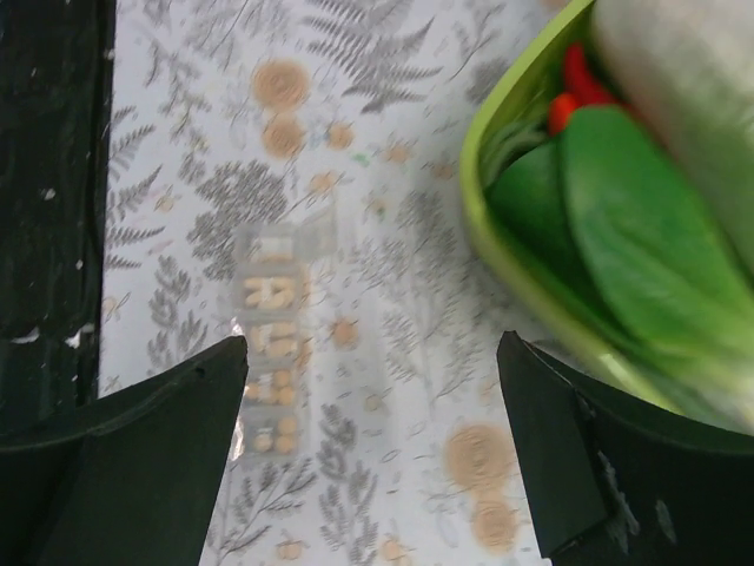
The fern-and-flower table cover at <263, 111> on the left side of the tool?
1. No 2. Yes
2.

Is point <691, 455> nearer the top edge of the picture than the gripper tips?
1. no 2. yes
1.

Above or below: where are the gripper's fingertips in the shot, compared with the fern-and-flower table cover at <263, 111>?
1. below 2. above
1.

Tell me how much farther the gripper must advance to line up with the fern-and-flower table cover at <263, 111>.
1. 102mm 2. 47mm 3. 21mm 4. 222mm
4.

